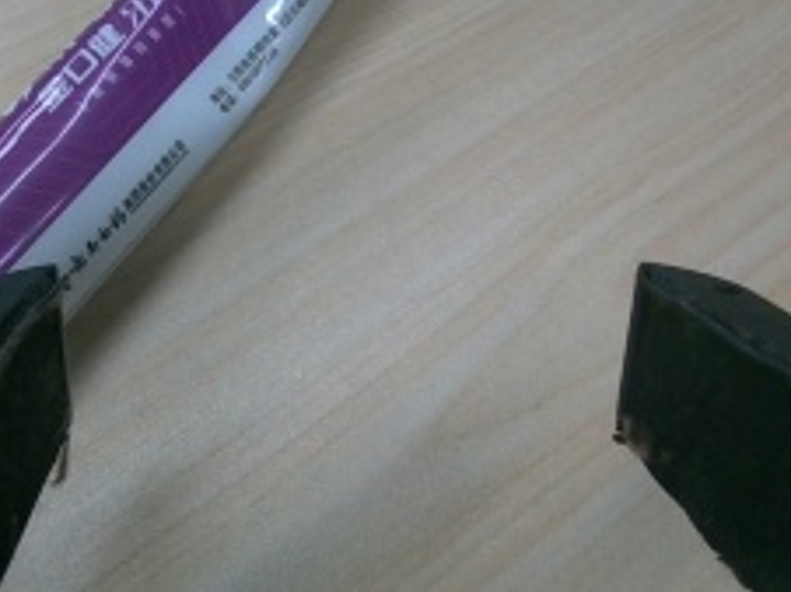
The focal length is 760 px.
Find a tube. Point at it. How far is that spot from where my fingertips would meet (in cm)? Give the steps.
Where the fingertips would meet: at (351, 303), depth ≈ 11.4 cm
Tube: at (99, 145), depth ≈ 12.8 cm
Ahead = object depth − fingertip depth = 12.8 − 11.4 = 1.4 cm
Right of the fingertips ≈ -4.1 cm
Down from the fingertips ≈ -2.6 cm
Straight-line distance = √(ahead² + right² + down²) = √(1.4² + (-4.1)² + (-2.6)²) = 5.1 cm
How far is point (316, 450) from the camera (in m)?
0.127
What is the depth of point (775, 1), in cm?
19.0
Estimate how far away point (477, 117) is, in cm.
16.7
